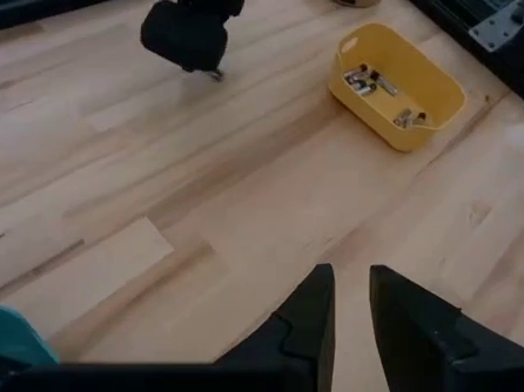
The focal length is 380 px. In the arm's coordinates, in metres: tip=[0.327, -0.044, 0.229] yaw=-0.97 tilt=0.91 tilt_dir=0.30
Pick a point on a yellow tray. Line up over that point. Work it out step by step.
Yellow tray: at (375, 47)
Where the gripper would land: (226, 373)
Gap right in the picture ~ 0.136 m
Gap up in the picture ~ 0.383 m
Picture right, in the arm's axes = (cos(yaw), sin(yaw)) = (cos(-0.97), sin(-0.97)) = (0.565, -0.825)
Picture up, in the arm's axes = (-sin(yaw), cos(yaw)) = (0.825, 0.565)
Move = gap right * picture right + gap up * picture up = 0.136 * (0.565, -0.825) + 0.383 * (0.825, 0.565) = (0.393, 0.104) m
Goal = tip + move = (0.327, -0.044) + (0.393, 0.104) = (0.720, 0.060) m
Distance to move = sqrt(0.393**2 + 0.104**2) = 0.407 m
Lined up to begin with (within 0.02 m)? 0.407 >= 0.02, so no
